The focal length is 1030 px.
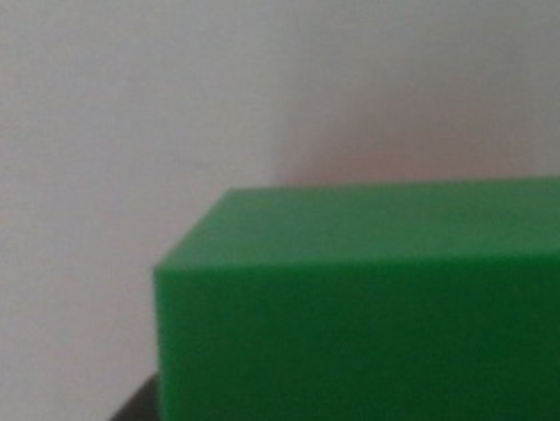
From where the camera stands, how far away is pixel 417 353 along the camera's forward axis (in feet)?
0.327

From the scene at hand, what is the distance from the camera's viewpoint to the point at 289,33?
0.187 m

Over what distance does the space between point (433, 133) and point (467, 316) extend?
9.1cm

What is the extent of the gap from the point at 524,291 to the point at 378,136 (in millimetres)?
91

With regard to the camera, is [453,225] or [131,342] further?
[131,342]

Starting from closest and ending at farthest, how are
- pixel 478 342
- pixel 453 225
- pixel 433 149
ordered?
pixel 478 342
pixel 453 225
pixel 433 149

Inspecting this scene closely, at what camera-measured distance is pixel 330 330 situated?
0.100 m

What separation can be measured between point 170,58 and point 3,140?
3.3 centimetres

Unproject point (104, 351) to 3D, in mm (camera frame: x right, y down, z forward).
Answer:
(-32, 26, 198)

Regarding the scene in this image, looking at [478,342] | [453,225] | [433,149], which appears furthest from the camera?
[433,149]

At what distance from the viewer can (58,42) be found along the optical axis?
192mm

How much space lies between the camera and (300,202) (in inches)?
6.30

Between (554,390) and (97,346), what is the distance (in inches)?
4.56

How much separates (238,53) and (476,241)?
3.49 inches

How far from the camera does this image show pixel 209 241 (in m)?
0.125

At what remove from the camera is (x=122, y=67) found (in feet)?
0.627

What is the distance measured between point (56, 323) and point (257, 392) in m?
0.104

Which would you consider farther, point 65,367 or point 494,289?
point 65,367

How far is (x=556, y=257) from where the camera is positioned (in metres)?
0.100

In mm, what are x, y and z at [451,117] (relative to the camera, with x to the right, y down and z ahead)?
(31, -17, 186)

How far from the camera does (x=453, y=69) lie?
7.28 inches

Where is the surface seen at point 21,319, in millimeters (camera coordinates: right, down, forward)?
(-47, 20, 199)

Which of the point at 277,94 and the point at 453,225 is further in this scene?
the point at 277,94
